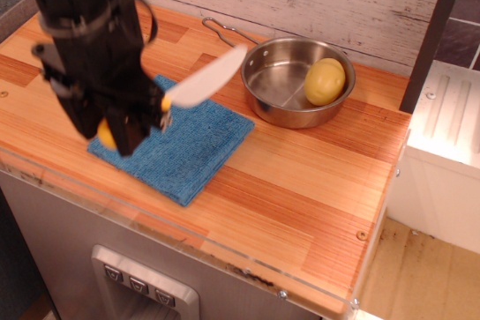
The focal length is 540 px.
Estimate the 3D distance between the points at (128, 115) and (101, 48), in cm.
4.5
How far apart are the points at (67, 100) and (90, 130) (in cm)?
3.5
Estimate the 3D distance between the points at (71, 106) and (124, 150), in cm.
4.6
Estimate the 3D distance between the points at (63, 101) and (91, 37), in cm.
7.5
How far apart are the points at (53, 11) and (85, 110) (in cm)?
9.3
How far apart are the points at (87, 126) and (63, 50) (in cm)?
7.6
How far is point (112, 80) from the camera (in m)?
0.32
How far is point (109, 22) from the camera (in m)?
0.31
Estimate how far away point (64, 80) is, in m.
0.35
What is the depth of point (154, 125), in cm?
32.6
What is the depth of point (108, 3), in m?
0.30
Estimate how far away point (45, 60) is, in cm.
34.5
